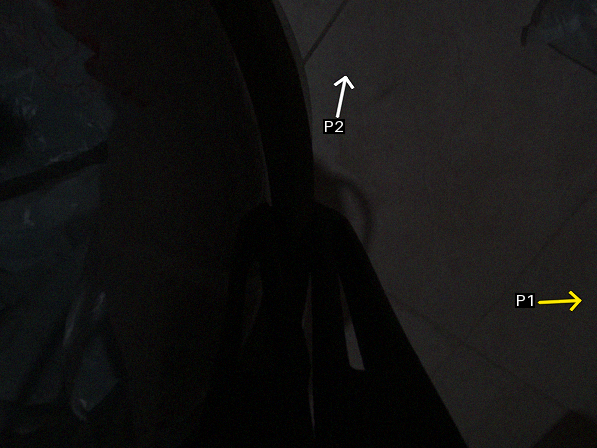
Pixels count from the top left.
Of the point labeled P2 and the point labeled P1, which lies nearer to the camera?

point labeled P2

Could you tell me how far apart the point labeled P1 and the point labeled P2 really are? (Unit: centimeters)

35.0

